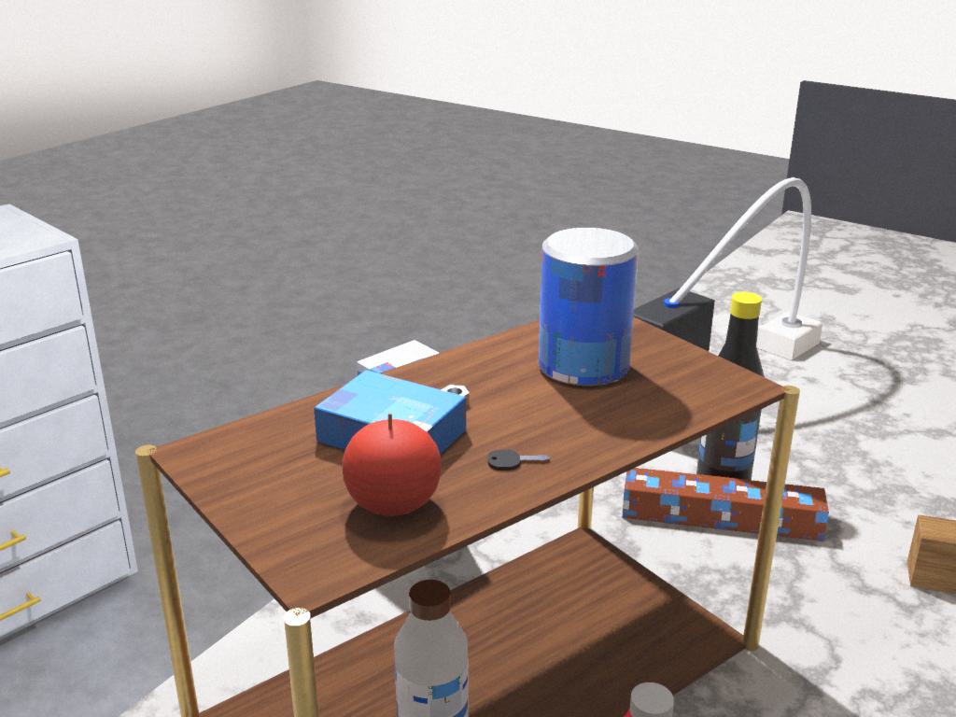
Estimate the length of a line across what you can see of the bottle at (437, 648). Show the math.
Actual span ~ 5.3 cm
Edges: (394, 648), (467, 648)
Span in pixels = 467 - 394 = 73 px
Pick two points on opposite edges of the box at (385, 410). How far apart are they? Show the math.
Actual span ~ 10.7 cm
Edges: (314, 408), (465, 414)
Span in pixels = sqrt((465 - 314)**2 + (414 - 408)**2) = 151 px
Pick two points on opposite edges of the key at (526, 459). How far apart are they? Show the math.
Actual span ~ 4.3 cm
Edges: (487, 459), (549, 459)
Span in pixels = 549 - 487 = 62 px
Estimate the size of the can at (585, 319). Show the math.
Actual span ~ 12.4 cm
Edges: (580, 386), (592, 228)
Span in pixels = sqrt((592 - 580)**2 + (386 - 228)**2) = 158 px
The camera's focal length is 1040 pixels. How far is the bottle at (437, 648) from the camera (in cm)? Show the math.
Distance = focal length * actual span / span in pixels = 1040 * 5.3 / 73 = 75.5 cm
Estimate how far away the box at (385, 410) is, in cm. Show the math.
Distance = focal length * actual span / span in pixels = 1040 * 10.7 / 151 = 73.7 cm
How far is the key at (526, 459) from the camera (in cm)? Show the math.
Distance = focal length * actual span / span in pixels = 1040 * 4.3 / 62 = 72.1 cm
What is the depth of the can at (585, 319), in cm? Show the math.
Distance = focal length * actual span / span in pixels = 1040 * 12.4 / 158 = 81.6 cm
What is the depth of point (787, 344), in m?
1.438
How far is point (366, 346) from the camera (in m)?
3.276
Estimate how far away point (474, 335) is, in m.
3.351
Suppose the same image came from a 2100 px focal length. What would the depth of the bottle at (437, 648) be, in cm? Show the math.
Distance = focal length * actual span / span in pixels = 2100 * 5.3 / 73 = 152.5 cm
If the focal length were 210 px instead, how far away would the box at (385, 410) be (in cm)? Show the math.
Distance = focal length * actual span / span in pixels = 210 * 10.7 / 151 = 14.9 cm
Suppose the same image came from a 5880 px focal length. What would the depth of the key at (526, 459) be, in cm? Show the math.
Distance = focal length * actual span / span in pixels = 5880 * 4.3 / 62 = 407.8 cm
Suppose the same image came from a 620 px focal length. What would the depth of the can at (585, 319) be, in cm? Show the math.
Distance = focal length * actual span / span in pixels = 620 * 12.4 / 158 = 48.7 cm
